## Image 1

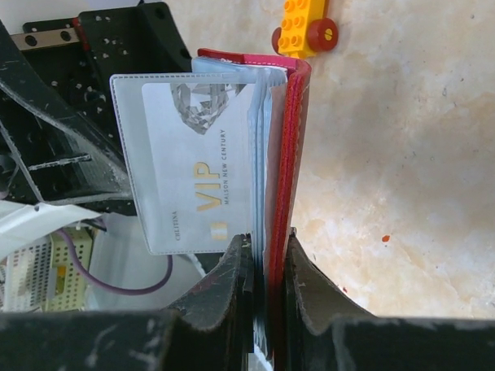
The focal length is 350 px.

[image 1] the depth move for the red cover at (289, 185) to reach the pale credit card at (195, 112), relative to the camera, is farther
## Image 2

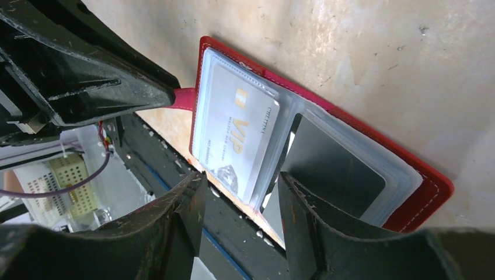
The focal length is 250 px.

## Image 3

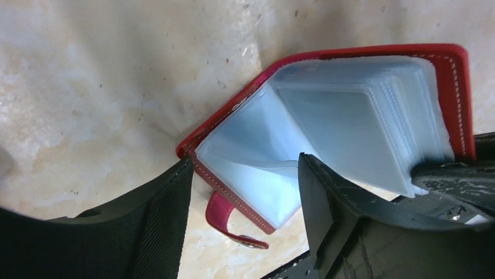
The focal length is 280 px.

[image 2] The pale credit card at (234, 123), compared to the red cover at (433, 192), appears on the left side in the image.
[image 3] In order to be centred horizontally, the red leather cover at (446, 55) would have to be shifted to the left.
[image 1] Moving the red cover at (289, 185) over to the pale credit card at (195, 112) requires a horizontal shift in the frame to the left.
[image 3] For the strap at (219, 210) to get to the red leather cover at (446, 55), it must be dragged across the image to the right.
